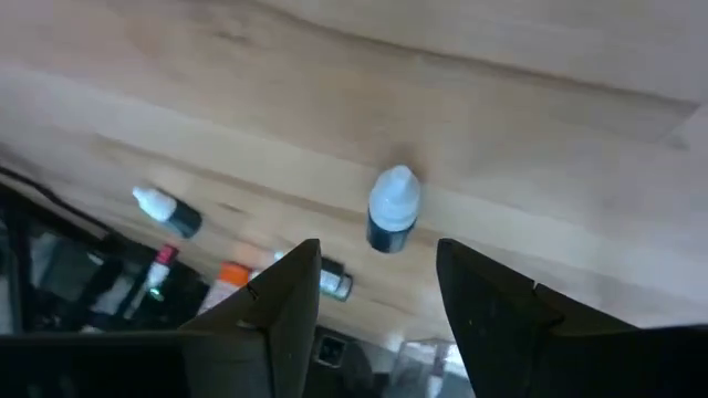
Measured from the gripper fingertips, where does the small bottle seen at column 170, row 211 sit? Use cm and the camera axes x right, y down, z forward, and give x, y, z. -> (-13.0, -0.9, 12.8)
